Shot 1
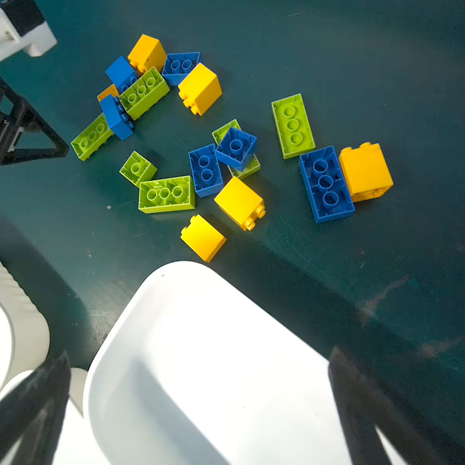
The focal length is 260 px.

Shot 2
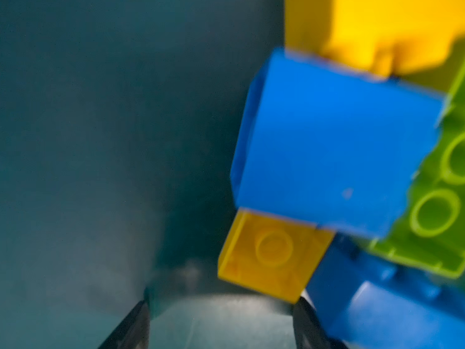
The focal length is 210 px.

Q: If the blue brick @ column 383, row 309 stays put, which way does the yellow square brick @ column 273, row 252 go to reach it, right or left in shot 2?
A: right
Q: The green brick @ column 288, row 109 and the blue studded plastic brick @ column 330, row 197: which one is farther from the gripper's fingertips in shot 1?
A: green brick
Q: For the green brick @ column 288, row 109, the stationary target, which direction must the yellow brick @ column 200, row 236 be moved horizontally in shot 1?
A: right
